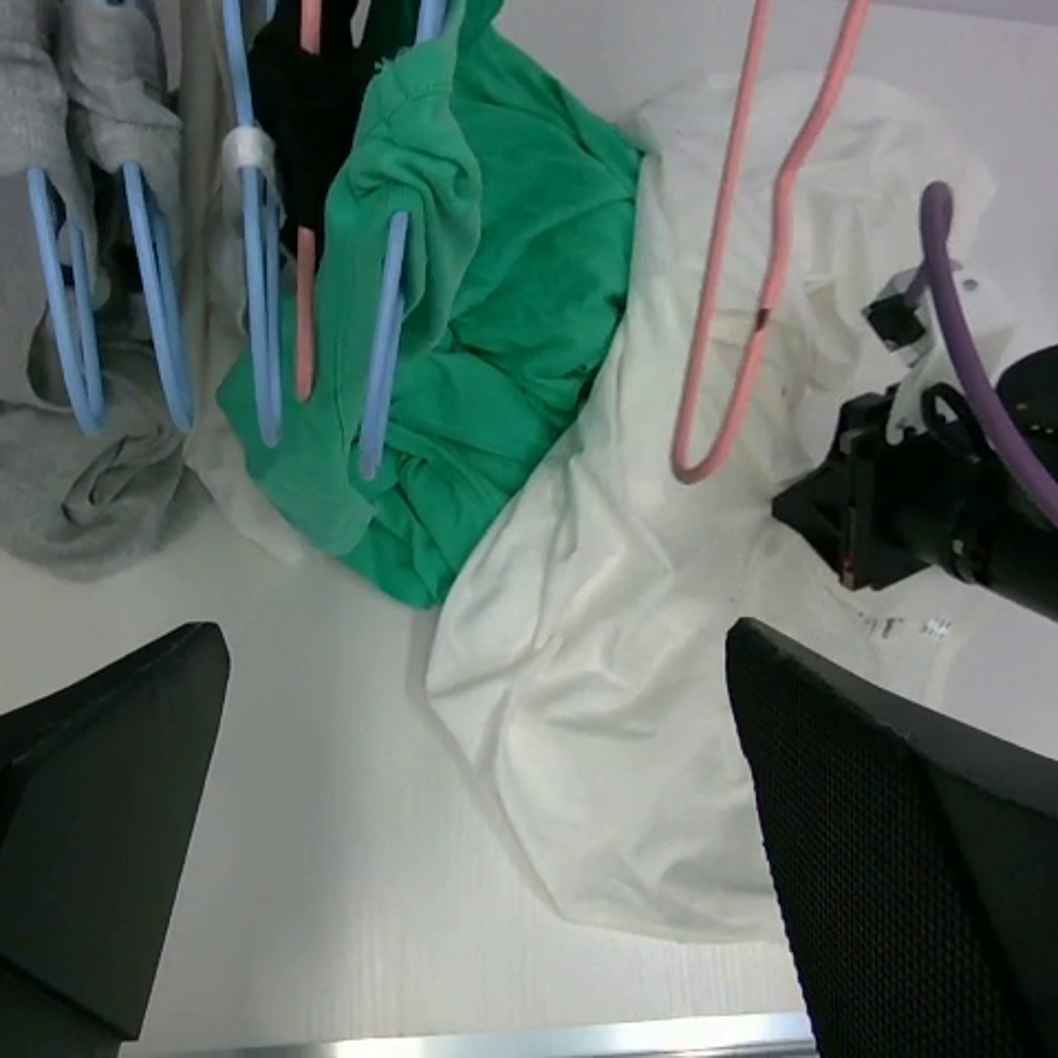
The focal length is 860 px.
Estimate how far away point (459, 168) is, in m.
0.169
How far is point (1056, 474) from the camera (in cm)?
30.8
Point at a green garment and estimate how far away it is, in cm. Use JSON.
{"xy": [519, 186], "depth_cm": 49.9}
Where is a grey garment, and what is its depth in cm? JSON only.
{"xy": [111, 54], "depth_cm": 18.0}
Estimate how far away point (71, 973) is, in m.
0.095
